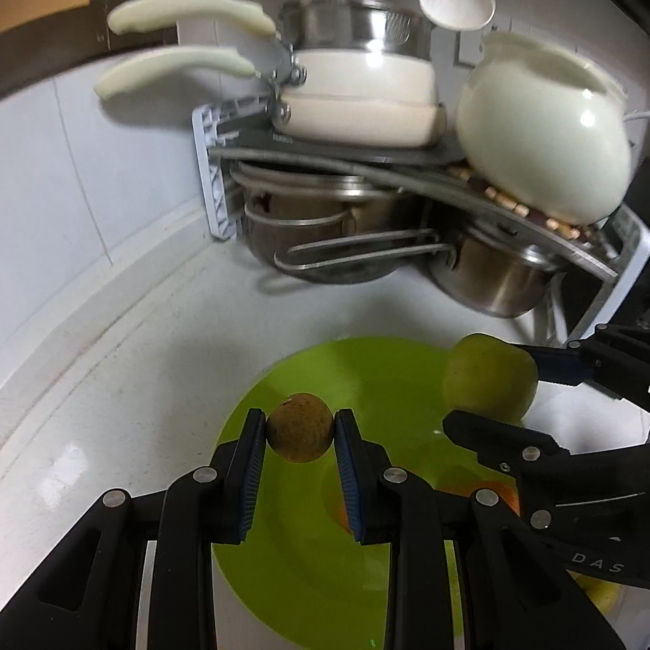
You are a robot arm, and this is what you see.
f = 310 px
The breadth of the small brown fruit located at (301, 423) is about 2.7 centimetres.
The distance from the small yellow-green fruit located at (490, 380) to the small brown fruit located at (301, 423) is 8.1 centimetres.
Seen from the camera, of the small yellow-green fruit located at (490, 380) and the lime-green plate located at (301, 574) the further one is the lime-green plate.
